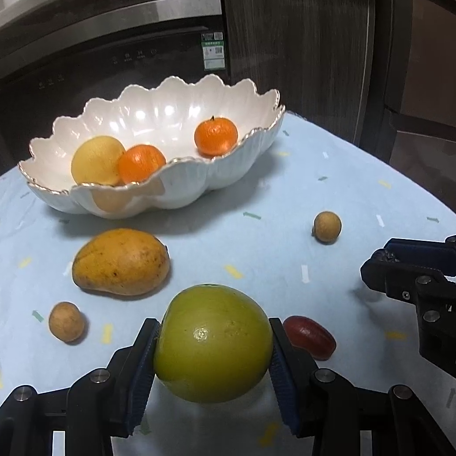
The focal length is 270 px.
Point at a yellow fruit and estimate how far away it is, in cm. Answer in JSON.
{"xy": [122, 261], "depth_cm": 16.4}
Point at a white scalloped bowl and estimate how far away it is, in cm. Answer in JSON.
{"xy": [164, 116], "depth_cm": 34.7}
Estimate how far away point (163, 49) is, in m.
0.422
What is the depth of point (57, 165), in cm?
26.6
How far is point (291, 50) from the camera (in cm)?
42.7
